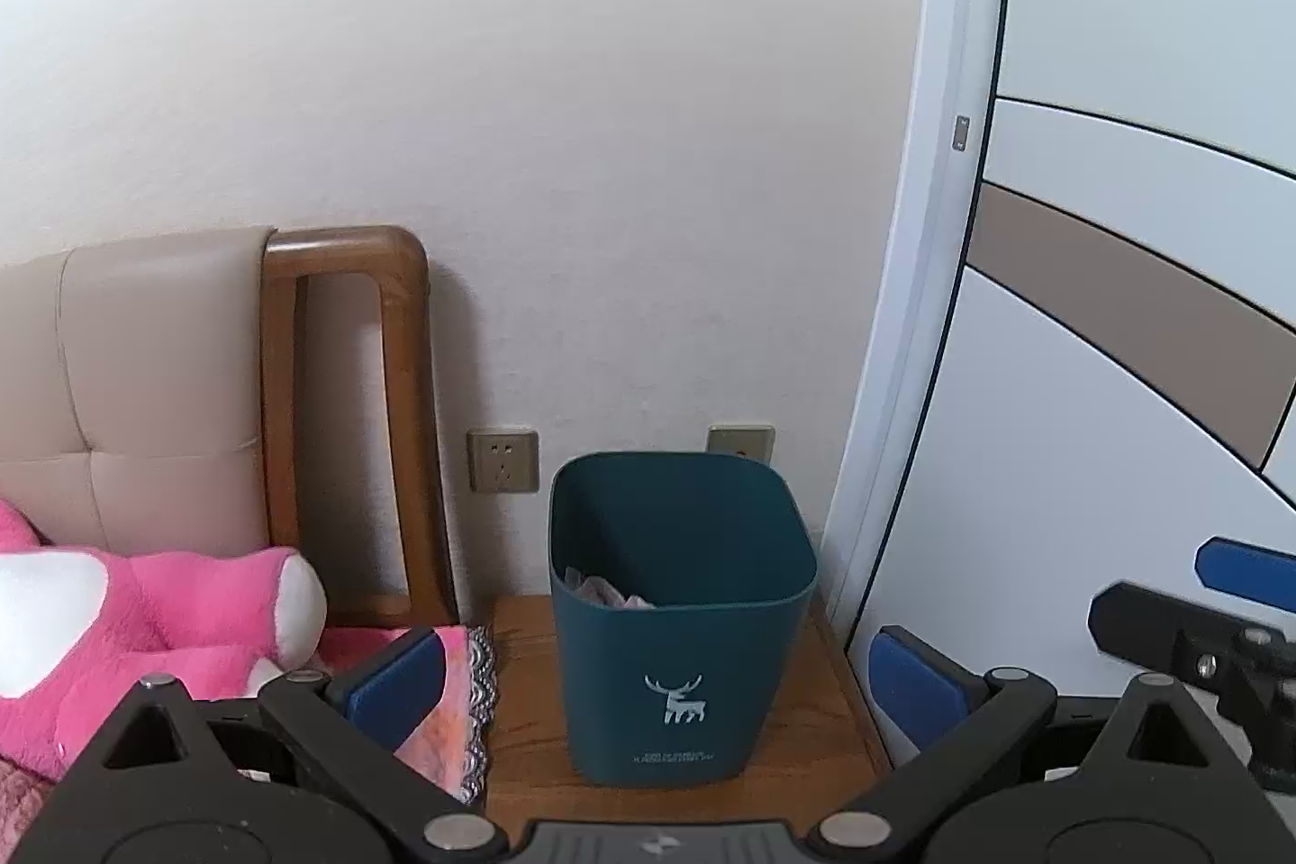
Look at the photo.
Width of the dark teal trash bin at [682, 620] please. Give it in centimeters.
About 18.9 cm.

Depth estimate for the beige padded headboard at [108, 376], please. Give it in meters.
Estimated at 0.490 m.

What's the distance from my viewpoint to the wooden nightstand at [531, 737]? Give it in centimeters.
The depth is 66.1 cm.

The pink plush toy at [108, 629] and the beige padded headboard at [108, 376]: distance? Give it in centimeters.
Looks like 24.5 cm.

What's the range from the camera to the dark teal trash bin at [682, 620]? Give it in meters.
The camera is 0.466 m from the dark teal trash bin at [682, 620].

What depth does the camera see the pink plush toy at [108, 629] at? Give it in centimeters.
It's 44.4 cm away.

